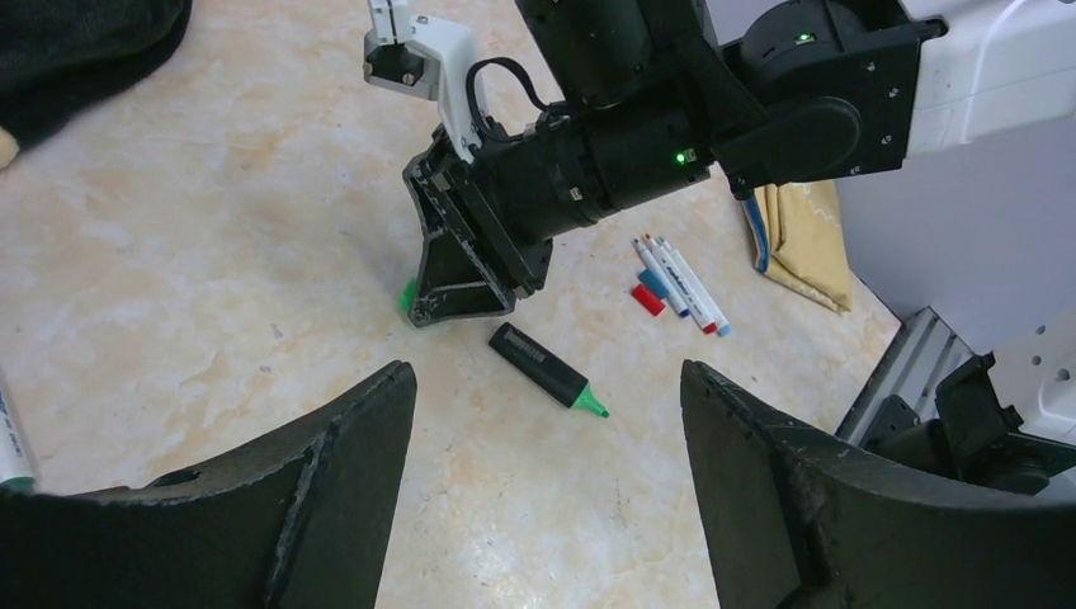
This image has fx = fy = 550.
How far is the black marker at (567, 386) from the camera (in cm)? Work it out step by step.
True span ≈ 10.0 cm
Opposite edges: (496, 333), (608, 416)
Span in pixels = √((608 - 496)² + (416 - 333)²) = 139 px
Distance from the camera = focal length × true span / span in pixels = 550 × 10.0 / 139 = 39.6 cm
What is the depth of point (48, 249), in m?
0.30
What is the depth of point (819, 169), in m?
0.23
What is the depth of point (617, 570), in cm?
34.3
